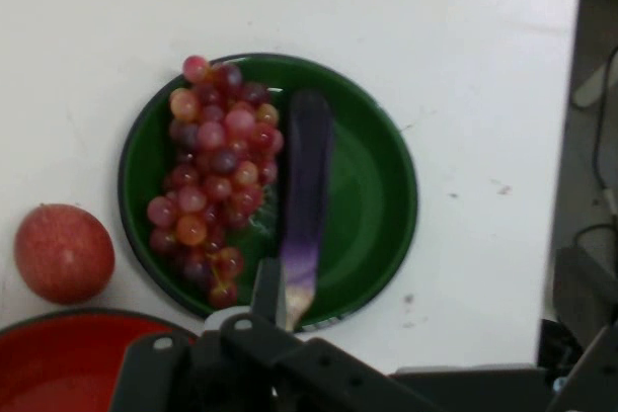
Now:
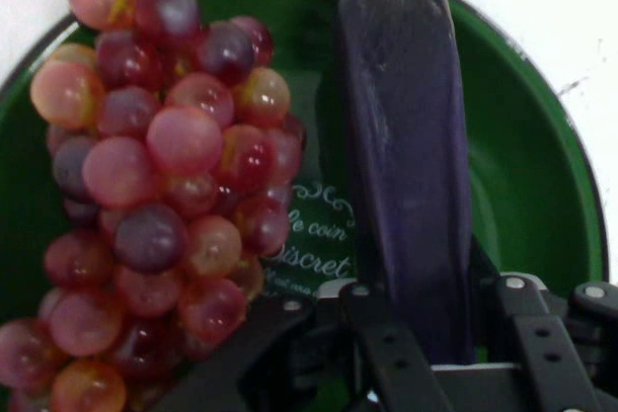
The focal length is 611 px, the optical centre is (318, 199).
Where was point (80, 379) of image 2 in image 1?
[189, 221]
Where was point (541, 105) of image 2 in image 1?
[389, 129]
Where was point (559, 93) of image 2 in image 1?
[402, 130]
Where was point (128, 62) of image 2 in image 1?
[211, 95]
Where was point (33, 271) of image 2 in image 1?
[154, 190]
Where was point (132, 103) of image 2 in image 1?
[215, 110]
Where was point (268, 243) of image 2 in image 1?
[267, 177]
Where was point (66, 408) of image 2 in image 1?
[184, 231]
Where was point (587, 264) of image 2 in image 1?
[407, 196]
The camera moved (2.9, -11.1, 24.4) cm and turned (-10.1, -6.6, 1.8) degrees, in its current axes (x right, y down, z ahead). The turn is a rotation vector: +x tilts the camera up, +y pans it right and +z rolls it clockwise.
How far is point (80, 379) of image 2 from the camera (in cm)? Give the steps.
In image 1: (189, 221)
Lens distortion: small
Without the rotation = (189, 221) rotated by (10.1, 6.6, -1.8) degrees = (260, 116)
Disparity in y = 116 - 379 = -263 px
Pixels from centre = 116 - 199 = -83 px
Depth = (focal length * move down - pixels from centre * move ahead) / disparity = (611 * (-11.1) - (-83) * 24.4) / (-263) = (-6782.1 - (-2025.2)) / (-263) = -4756.9 / (-263) = 18.1 cm
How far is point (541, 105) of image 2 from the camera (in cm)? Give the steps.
In image 1: (389, 129)
Lens distortion: small
Without the rotation = (389, 129) rotated by (10.1, 6.6, -1.8) degrees = (462, 10)
Disparity in y = 10 - 105 = -95 px
Pixels from centre = 10 - 199 = -189 px
Depth = (focal length * move down - pixels from centre * move ahead) / disparity = (611 * (-11.1) - (-189) * 24.4) / (-95) = (-6782.1 - (-4611.6)) / (-95) = -2170.5 / (-95) = 22.8 cm
